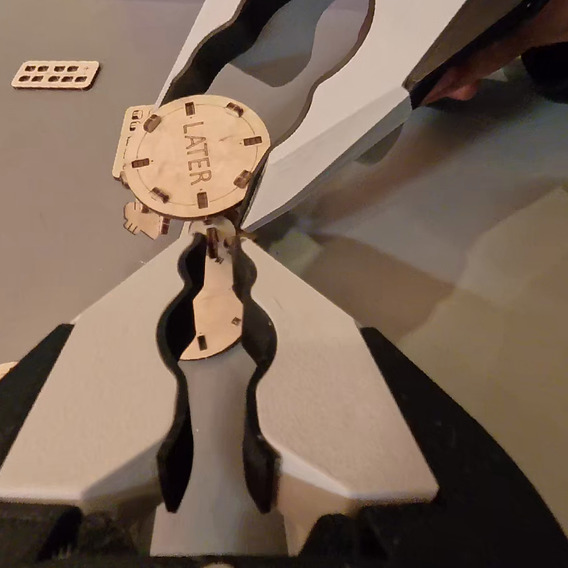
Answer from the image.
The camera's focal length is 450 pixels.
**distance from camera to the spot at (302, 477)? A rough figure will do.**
68 mm

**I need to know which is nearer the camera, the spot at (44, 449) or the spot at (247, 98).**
the spot at (44, 449)

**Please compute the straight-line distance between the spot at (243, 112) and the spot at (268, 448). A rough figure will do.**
128 mm

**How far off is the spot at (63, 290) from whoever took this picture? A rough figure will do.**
194 mm

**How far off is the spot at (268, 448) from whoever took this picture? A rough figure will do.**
71 mm

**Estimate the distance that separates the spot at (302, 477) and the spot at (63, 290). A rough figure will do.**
166 mm

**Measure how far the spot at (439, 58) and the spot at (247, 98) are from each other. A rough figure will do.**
146 mm

